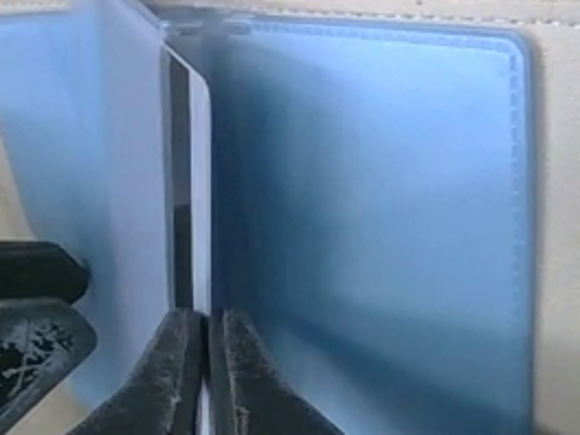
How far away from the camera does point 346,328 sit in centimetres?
15.3

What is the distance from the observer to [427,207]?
0.439 feet

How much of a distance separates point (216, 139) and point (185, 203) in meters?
0.01

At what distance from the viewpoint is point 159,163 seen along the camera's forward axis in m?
0.16

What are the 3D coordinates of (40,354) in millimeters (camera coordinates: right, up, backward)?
(-48, -26, -180)

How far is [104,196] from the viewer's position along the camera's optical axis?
0.609 ft

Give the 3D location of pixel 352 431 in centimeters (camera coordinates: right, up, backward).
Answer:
(1.0, -3.5, -15.7)

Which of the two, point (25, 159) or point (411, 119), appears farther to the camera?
point (25, 159)

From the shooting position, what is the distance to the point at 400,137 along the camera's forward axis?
13.4 cm

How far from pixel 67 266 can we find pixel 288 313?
62 millimetres

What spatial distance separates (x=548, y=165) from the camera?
0.397 feet

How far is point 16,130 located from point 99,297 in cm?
4.1

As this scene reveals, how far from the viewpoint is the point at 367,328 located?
0.15m

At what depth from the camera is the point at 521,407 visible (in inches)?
5.16

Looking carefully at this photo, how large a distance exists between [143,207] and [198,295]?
21 mm

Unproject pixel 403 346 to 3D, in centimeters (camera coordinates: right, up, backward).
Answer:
(1.7, -1.9, -14.4)

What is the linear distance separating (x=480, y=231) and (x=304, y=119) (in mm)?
35

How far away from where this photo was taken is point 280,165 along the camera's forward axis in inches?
6.09
